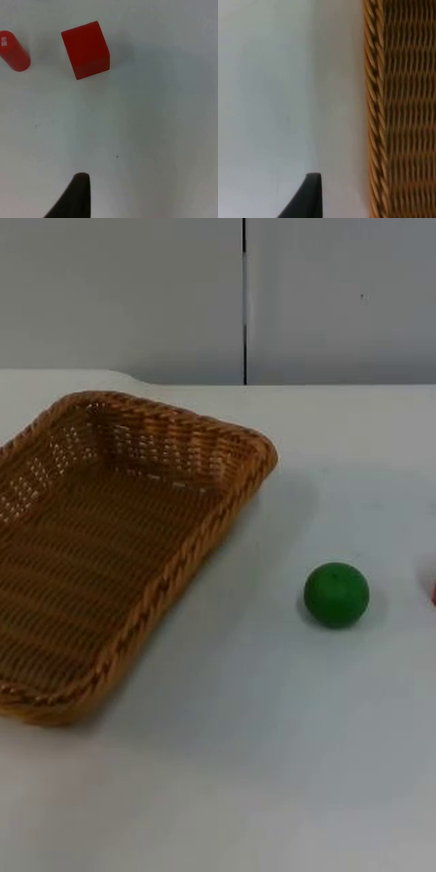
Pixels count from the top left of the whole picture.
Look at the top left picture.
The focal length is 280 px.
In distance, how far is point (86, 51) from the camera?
338 mm

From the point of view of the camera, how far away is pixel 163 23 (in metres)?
0.407

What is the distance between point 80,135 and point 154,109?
0.104 metres

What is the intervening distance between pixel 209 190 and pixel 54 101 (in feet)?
0.742

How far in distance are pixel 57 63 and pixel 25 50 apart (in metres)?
0.050

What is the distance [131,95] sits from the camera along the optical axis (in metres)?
0.377

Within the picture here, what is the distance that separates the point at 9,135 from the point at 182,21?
28.6 cm

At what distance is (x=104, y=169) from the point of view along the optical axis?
1.143ft

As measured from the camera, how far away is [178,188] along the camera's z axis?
13.49 inches

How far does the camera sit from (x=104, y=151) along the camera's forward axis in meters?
0.355

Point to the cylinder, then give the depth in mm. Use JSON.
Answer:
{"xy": [10, 50], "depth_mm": 331}

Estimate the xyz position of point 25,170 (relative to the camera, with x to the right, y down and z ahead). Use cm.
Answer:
(-10.5, 7.7, 34.8)

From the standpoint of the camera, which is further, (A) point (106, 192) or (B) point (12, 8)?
(B) point (12, 8)

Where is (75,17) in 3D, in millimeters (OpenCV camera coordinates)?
(-49, -133, 410)

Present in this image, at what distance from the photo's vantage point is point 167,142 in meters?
0.359

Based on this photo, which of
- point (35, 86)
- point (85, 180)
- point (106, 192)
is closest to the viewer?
point (85, 180)

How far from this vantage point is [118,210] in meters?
0.335

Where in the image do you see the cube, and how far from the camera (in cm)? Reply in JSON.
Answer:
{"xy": [85, 50], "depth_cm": 33.8}
